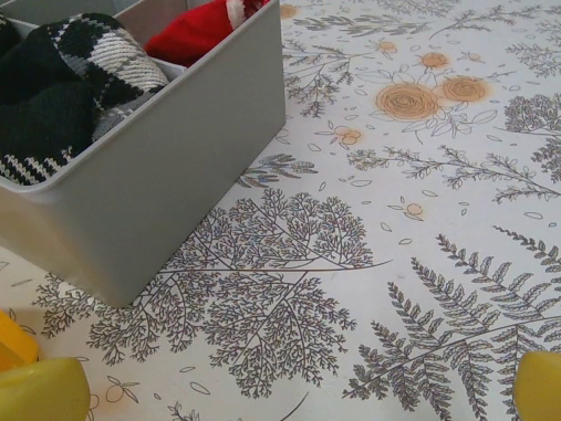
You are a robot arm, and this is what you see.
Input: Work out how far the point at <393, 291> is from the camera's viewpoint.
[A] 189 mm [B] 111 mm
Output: A
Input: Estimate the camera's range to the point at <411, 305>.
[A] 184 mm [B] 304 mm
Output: A
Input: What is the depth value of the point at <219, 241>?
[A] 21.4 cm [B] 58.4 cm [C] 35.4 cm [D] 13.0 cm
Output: A
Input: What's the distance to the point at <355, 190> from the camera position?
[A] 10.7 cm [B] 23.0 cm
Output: B
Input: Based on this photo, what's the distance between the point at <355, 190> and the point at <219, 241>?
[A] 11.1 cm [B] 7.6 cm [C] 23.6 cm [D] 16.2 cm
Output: B
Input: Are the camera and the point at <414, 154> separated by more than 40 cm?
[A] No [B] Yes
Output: A
